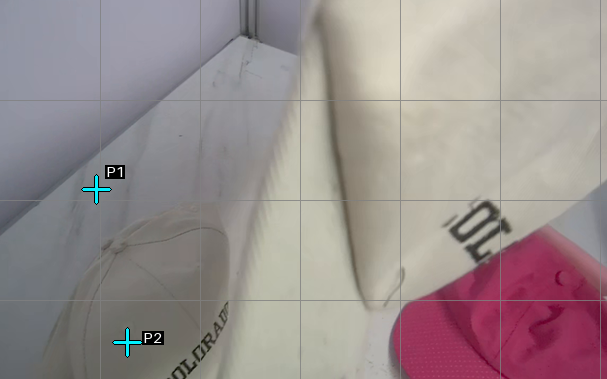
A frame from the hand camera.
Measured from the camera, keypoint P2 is 253 mm away.
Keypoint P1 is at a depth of 457 mm.
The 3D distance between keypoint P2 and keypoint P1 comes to 270 mm.
